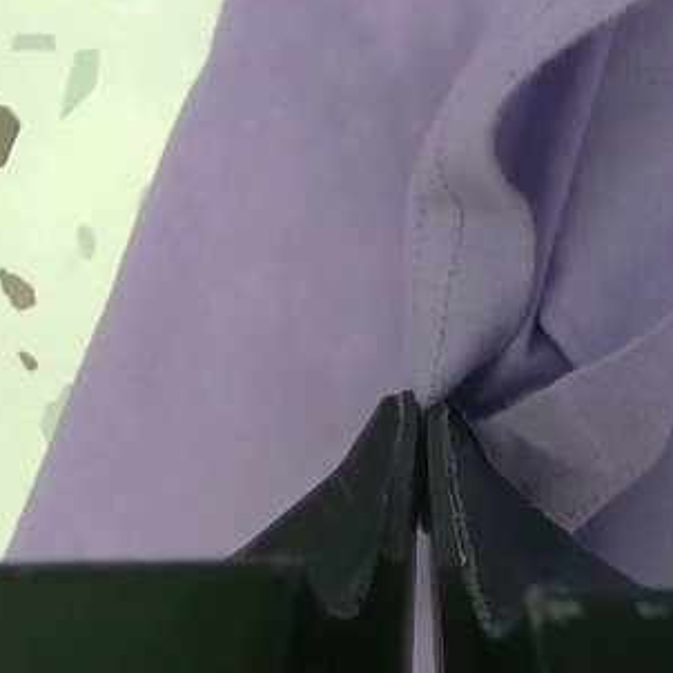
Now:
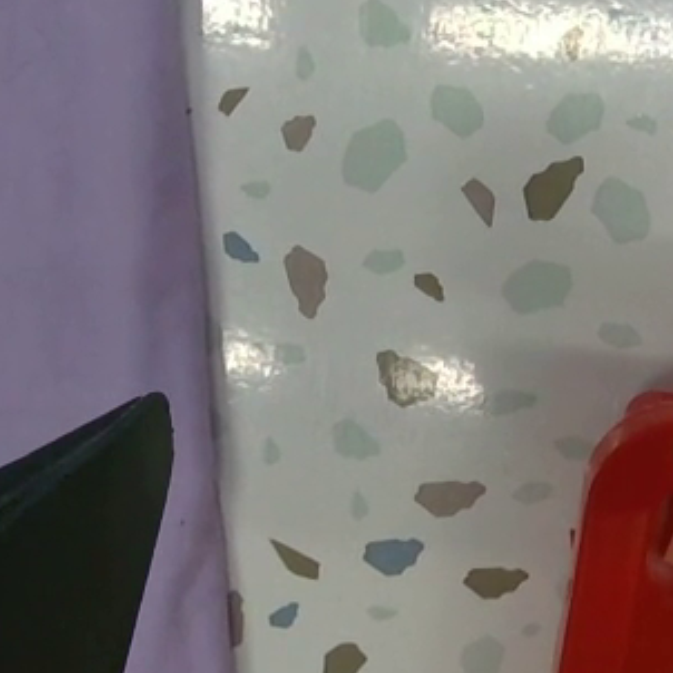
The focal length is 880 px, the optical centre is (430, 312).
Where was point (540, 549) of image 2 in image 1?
out of view
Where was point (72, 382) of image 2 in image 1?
out of view
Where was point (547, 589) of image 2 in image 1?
out of view
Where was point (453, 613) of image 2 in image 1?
out of view
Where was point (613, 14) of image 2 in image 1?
out of view
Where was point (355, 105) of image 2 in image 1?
out of view
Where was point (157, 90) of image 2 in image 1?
out of view
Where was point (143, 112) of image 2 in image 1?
out of view
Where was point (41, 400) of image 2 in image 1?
out of view
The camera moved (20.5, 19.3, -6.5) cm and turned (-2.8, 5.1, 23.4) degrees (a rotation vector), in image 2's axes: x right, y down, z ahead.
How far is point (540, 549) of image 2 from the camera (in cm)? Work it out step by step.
Same point in image 1: out of view, so can't triangulate
Depth by eye ≈ 26.3 cm
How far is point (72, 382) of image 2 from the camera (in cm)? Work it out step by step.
Same point in image 1: out of view, so can't triangulate
Depth by eye ≈ 26.6 cm
